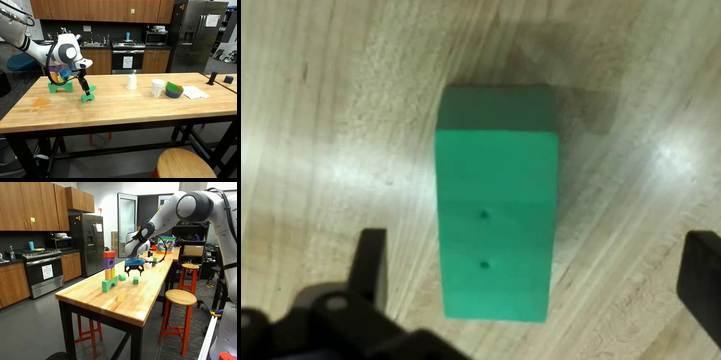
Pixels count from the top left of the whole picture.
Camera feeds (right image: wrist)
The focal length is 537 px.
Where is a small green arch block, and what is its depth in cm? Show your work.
Location: (497, 234)
Endpoints: (496, 87), (496, 320)
Size in the image = 320 - 87 = 233 px
Actual size ≈ 8.2 cm
Depth = focal length · actual size / size in the image = 537 · 8.2 / 233 = 18.9 cm
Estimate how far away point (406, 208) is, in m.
0.221
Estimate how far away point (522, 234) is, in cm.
17.5
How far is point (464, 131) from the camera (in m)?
0.160
